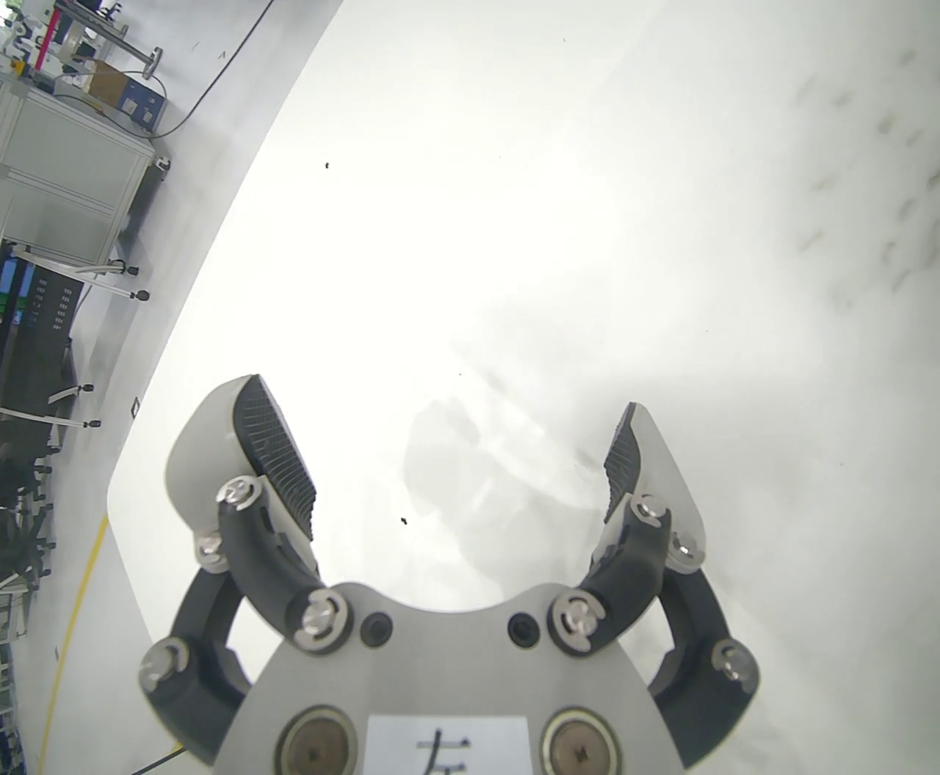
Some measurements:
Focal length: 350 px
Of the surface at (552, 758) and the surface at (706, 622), the surface at (552, 758) is higher.
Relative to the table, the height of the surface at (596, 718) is 9.1 cm.
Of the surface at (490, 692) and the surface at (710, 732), the surface at (710, 732) is lower.
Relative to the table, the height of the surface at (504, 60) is 0.0 cm.
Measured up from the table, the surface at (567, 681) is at 9.0 cm.
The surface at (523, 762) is 9.9 cm above the table.
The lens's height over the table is 15.0 cm.
